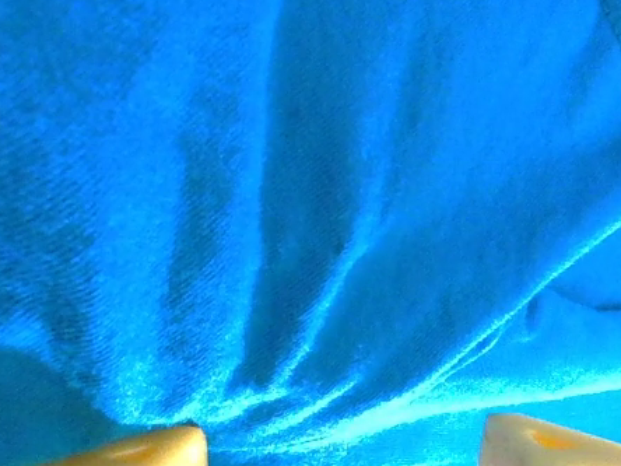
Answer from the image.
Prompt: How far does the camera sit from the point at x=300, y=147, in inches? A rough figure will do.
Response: It's about 3 inches away.

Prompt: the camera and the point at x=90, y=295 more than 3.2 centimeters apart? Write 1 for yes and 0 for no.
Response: 1

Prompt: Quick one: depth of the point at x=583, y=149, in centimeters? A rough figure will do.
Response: Looks like 11 centimeters.

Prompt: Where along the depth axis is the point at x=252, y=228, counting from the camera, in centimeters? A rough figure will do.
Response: It's about 8 centimeters away.

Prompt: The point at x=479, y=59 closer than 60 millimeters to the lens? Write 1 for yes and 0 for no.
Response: 0

